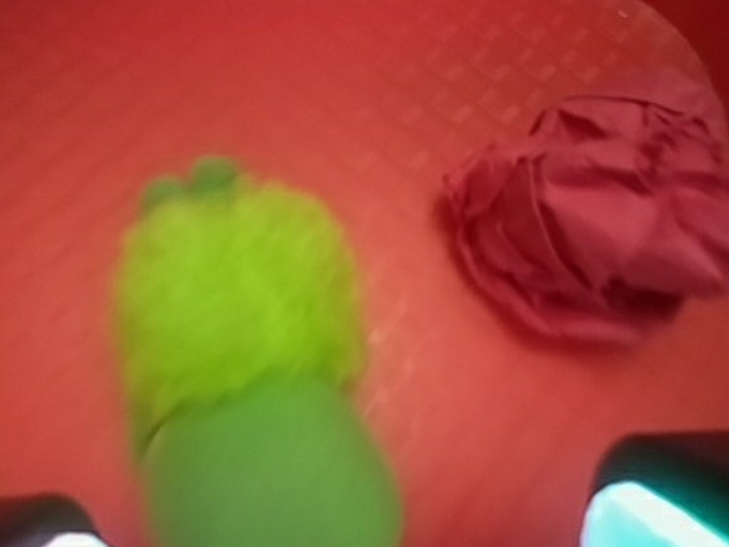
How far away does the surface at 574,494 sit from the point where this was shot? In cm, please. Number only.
12.2
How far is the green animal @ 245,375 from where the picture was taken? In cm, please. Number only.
8.9
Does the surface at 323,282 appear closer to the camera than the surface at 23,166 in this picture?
Yep
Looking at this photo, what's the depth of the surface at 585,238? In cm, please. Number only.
10.3
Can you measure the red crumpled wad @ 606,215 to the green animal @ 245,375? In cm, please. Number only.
6.3
